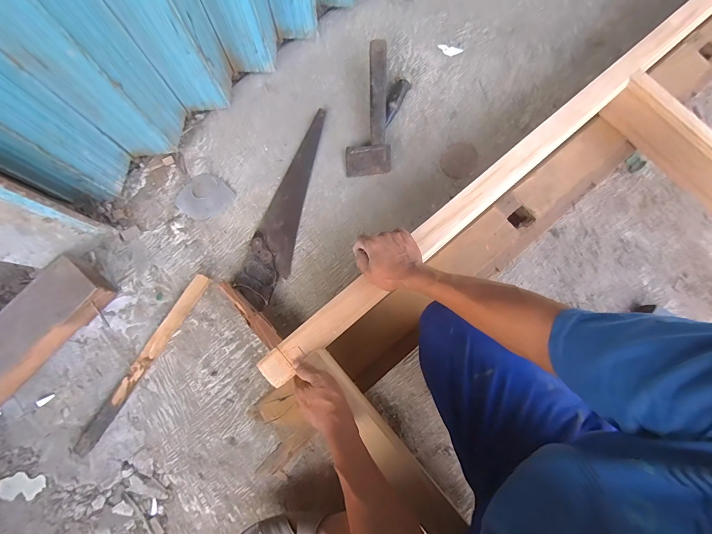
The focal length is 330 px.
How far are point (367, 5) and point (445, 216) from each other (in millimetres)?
740

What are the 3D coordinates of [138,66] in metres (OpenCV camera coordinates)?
(-0.435, -0.402, 0.667)

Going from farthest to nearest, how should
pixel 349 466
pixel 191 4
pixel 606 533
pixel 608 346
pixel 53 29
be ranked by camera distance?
pixel 191 4 > pixel 53 29 > pixel 349 466 > pixel 608 346 > pixel 606 533

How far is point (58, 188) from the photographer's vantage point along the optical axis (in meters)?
0.72

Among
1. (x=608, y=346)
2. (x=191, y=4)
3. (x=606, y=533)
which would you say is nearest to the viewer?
(x=606, y=533)

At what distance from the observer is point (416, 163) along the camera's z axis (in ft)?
2.71

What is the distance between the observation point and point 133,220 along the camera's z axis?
81.7 centimetres

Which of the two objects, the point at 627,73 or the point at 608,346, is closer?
the point at 608,346

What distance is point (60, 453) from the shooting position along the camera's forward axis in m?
0.74

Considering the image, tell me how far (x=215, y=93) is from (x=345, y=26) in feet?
1.34

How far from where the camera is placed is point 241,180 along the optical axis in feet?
2.67

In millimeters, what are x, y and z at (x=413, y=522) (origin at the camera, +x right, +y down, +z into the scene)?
(66, 295, 385)

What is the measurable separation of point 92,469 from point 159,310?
14.46 inches

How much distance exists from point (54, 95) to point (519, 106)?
1001 mm

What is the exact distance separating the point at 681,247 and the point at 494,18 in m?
0.76

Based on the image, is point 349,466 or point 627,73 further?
point 627,73

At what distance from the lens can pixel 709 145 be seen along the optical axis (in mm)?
662

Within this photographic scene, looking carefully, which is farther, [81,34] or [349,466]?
[81,34]

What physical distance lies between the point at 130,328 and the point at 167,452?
28.9 centimetres

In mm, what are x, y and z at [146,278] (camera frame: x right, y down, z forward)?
(-498, 27, 793)

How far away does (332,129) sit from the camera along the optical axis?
32.78 inches

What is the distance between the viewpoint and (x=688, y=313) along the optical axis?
30.60 inches

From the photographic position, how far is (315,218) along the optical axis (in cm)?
79.5
